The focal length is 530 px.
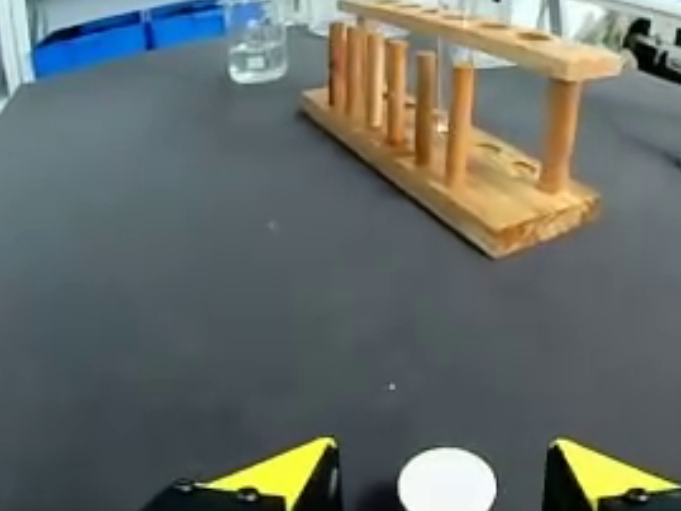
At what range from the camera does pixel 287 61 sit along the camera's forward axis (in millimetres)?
565

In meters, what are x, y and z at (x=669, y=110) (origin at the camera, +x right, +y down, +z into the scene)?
(0.285, -0.132, 0.394)

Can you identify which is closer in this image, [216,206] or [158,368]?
[158,368]

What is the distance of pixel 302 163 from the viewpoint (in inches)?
12.58

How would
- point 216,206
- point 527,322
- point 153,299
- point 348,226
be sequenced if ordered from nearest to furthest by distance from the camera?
point 527,322 → point 153,299 → point 348,226 → point 216,206

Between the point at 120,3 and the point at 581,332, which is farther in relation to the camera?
the point at 120,3

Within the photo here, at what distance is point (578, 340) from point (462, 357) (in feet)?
0.140

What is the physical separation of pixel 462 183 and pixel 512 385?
118 mm

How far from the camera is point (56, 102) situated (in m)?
0.533

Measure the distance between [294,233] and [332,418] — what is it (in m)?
0.112

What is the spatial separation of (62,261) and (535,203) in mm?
233

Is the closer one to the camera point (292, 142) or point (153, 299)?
point (153, 299)

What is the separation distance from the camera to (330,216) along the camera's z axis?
0.860ft

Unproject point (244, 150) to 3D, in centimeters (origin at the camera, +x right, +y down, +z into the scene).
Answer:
(-6.5, -6.8, 34.4)

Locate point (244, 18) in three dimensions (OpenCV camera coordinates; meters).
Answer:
(-0.097, -0.218, 0.461)

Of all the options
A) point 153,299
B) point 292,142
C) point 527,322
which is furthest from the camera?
point 292,142

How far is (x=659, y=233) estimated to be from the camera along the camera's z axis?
0.226 meters

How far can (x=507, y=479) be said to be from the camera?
13.0 cm

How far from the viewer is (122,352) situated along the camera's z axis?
18.7 centimetres

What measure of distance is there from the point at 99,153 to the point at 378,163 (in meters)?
0.218

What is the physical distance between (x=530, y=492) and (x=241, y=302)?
5.06 inches

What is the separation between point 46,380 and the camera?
0.577 ft

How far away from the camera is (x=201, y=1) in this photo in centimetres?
211.4
